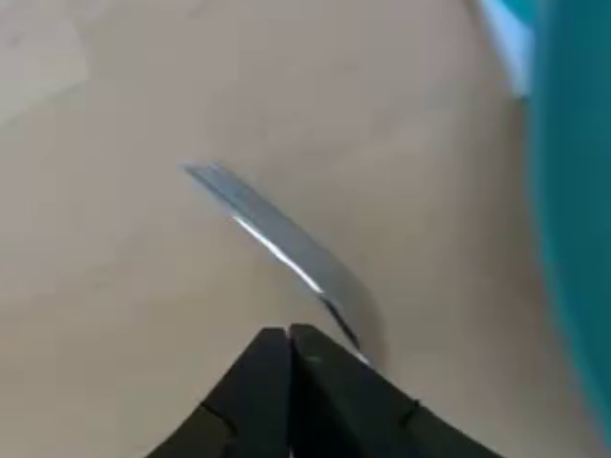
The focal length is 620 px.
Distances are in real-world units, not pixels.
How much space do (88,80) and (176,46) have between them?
0.97 inches

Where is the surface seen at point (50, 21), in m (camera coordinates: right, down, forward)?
(-0.067, -0.055, 0.155)

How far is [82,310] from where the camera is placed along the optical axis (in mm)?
155

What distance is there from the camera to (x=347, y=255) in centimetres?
15.3

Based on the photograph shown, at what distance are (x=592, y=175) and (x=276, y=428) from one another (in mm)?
98

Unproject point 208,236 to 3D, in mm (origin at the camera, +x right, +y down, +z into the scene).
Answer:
(-25, 2, 154)

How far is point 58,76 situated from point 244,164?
0.055 m

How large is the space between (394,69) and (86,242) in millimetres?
88

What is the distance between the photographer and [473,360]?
0.500ft

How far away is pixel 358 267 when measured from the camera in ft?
0.502

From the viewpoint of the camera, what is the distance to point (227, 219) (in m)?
0.154

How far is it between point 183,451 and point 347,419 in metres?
0.019

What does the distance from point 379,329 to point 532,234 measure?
0.041 meters

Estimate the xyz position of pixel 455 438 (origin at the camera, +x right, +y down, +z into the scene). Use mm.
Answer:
(16, 22, 68)

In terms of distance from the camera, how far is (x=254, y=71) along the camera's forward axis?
0.154 metres

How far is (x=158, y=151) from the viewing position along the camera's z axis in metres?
0.154

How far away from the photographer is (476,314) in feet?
0.500

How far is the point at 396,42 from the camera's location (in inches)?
6.01
